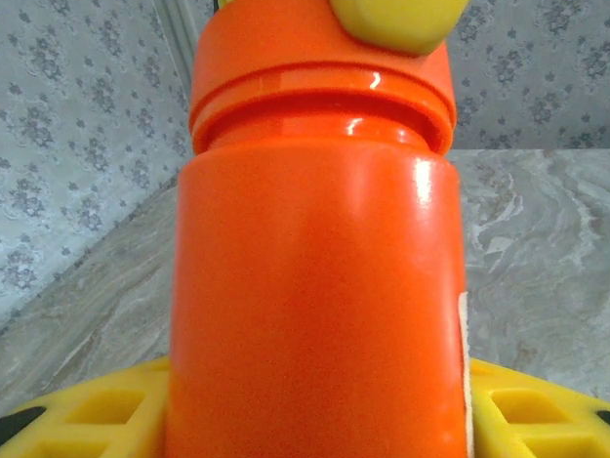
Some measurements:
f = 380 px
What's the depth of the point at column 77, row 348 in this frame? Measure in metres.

Looks like 0.385 m.

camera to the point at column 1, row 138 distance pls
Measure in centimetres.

Its depth is about 43.4 cm.

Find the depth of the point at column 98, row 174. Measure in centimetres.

Close to 55.3 cm.

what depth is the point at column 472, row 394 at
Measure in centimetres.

About 6.6 cm.

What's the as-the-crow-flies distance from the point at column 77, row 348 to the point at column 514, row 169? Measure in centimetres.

~56.5 cm

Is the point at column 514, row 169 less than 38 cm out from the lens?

no

